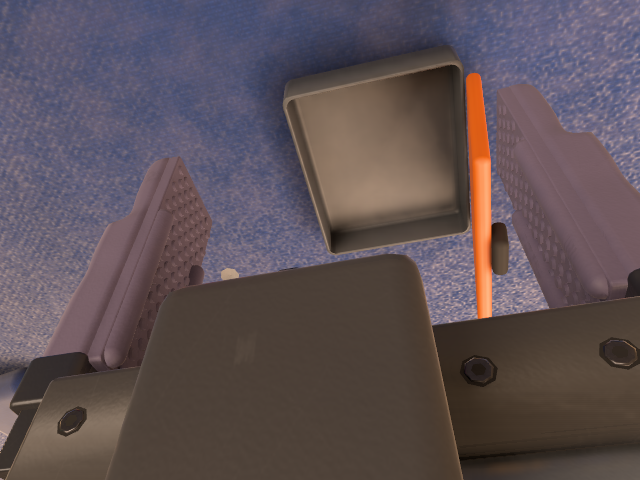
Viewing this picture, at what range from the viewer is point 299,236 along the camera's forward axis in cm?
60.3

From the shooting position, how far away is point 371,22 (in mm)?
436

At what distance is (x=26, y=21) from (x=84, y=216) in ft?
0.726

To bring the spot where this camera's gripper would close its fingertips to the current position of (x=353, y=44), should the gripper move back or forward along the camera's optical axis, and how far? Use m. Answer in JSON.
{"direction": "forward", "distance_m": 0.292}

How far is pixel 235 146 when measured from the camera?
1.705 feet

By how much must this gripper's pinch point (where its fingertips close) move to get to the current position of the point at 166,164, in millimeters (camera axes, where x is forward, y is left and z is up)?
(-5, 53, -1)

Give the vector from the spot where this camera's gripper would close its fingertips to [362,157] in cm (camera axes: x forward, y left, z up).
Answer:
(36.7, -3.8, 6.2)

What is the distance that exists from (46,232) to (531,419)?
2.125 feet

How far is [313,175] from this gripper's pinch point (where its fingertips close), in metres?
0.380

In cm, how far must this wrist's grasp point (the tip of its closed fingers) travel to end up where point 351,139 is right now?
36.2

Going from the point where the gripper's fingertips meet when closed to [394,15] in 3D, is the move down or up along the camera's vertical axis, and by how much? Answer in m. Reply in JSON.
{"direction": "up", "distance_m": 0.170}

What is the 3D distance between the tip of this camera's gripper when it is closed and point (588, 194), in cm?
7.6

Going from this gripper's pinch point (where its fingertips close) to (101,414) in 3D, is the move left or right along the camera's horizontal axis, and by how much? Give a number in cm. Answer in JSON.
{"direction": "left", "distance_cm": 4.0}

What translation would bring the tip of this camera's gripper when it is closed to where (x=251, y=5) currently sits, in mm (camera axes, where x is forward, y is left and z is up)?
(270, 65, 176)

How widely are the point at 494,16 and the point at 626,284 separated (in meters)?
0.414

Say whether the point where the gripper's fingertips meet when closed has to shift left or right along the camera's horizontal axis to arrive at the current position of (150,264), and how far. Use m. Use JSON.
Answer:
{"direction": "left", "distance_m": 0.047}

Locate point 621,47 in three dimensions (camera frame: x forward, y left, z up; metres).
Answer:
(0.449, -0.272, 0.174)

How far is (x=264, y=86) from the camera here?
475 millimetres

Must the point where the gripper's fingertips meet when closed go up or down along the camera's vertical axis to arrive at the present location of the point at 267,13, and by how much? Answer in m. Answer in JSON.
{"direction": "up", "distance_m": 0.172}

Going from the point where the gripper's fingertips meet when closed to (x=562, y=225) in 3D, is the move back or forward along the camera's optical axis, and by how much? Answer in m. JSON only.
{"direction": "back", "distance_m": 0.059}
